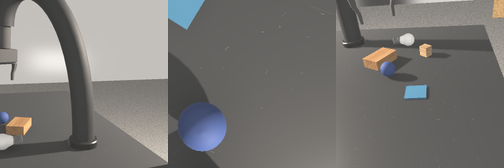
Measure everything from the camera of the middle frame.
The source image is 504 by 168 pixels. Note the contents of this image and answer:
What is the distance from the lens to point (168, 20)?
0.283m

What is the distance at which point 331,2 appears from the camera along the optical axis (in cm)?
30.3

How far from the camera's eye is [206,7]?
287 millimetres

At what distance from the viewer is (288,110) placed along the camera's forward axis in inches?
12.20
